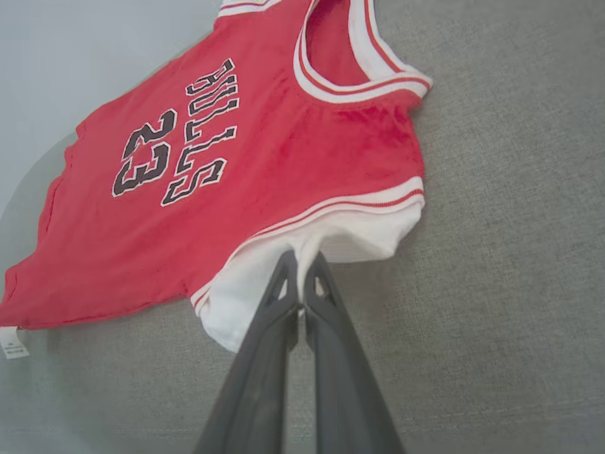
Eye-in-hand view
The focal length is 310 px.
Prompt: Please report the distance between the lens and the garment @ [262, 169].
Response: About 22.1 centimeters from the camera.

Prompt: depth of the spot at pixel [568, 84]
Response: Roughly 15.8 centimeters.

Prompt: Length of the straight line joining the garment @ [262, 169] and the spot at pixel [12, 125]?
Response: About 84.7 centimeters apart.

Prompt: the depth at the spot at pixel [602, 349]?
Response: About 11.5 centimeters.

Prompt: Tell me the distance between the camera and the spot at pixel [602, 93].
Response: Maybe 14.8 centimeters.

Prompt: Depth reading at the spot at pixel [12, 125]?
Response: The depth is 73.6 centimeters.

